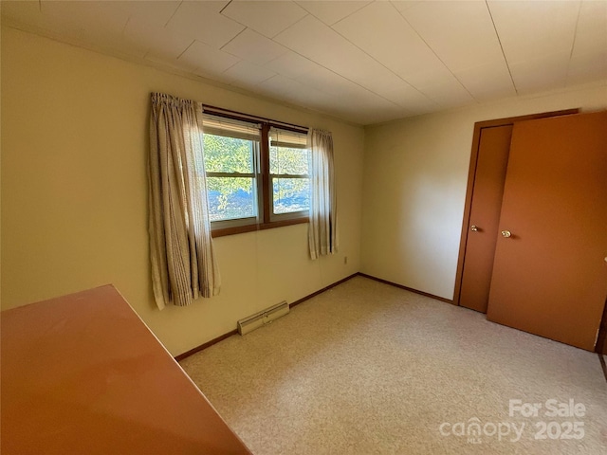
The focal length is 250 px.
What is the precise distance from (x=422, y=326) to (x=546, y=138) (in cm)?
205

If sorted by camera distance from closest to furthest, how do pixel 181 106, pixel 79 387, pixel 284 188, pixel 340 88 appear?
1. pixel 79 387
2. pixel 181 106
3. pixel 340 88
4. pixel 284 188

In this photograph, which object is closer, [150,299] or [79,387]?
[79,387]

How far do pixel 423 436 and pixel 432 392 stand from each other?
0.37m

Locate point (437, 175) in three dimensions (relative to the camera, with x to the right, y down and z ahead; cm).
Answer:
(160, -62, 298)

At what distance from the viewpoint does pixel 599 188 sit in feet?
6.61

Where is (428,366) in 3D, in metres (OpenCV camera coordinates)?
(0.99, 1.10, 1.99)

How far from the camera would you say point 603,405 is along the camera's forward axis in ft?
5.35

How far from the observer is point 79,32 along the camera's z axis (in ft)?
4.42

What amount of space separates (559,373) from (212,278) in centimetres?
279

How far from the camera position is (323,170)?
2.94 metres

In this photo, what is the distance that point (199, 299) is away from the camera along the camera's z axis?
213 cm

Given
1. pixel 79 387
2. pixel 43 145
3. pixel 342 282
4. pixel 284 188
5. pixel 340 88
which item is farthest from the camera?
pixel 342 282

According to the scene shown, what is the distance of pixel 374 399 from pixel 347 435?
33 cm

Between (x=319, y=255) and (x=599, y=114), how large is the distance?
2.75 m

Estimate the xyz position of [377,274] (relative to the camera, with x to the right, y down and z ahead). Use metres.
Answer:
(1.11, 0.70, 3.74)

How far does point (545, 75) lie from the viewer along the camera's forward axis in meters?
1.90

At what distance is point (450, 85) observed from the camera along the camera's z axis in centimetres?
210

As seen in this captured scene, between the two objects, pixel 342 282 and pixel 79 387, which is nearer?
pixel 79 387

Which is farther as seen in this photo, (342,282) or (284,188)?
(342,282)

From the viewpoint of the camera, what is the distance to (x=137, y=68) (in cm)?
167

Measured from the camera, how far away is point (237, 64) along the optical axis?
1721 millimetres

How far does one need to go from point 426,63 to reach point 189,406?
217cm
